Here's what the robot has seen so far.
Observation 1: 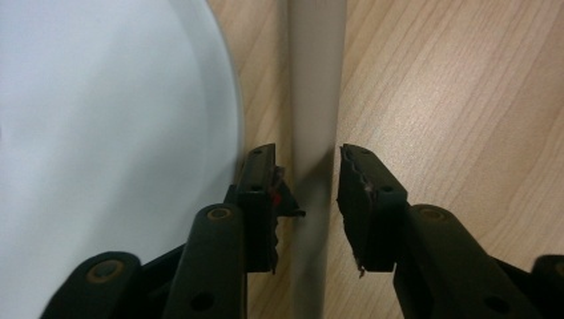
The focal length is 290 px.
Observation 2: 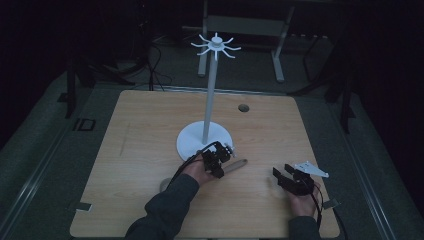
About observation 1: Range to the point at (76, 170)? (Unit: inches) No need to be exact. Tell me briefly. Roughly 5 inches.
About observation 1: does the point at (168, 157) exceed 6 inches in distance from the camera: no
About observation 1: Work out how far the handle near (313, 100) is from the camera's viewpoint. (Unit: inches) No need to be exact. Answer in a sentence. It's roughly 4 inches from the lens.
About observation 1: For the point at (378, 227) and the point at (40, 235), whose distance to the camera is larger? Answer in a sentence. I think the point at (40, 235).
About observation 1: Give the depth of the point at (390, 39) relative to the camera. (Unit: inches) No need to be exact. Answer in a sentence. That's 5 inches.
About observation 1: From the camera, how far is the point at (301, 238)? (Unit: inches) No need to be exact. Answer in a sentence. The depth is 4 inches.
